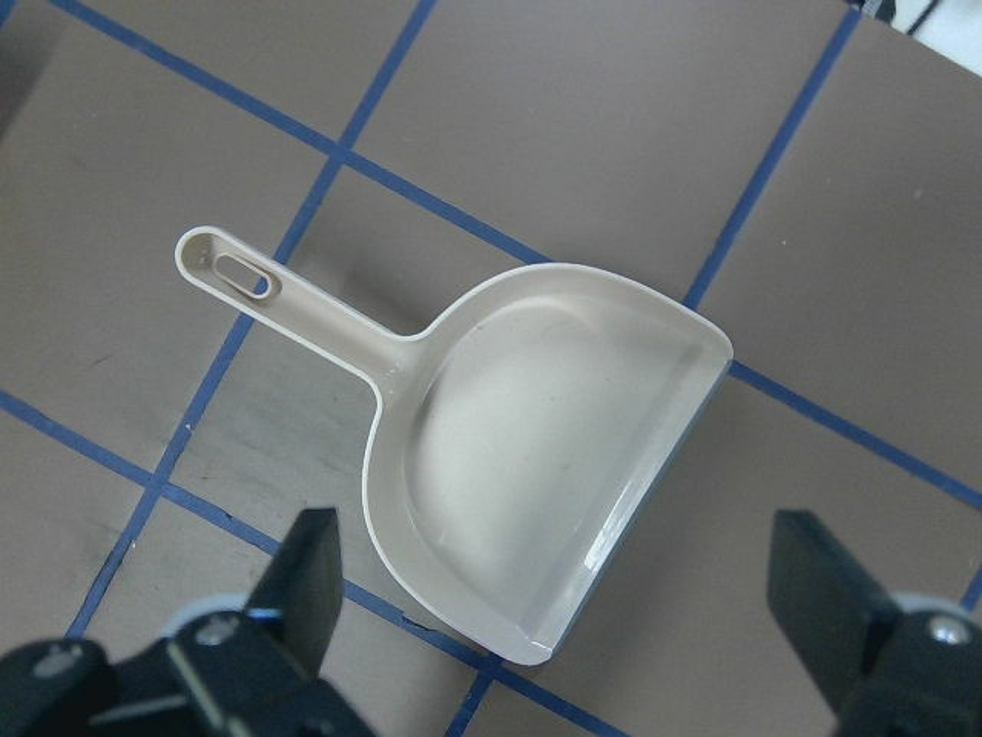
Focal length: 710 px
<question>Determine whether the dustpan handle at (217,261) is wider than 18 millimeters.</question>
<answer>Yes</answer>
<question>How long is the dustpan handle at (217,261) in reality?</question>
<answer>About 15.8 centimeters</answer>
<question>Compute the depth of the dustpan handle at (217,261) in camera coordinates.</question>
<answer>About 44.3 centimeters</answer>
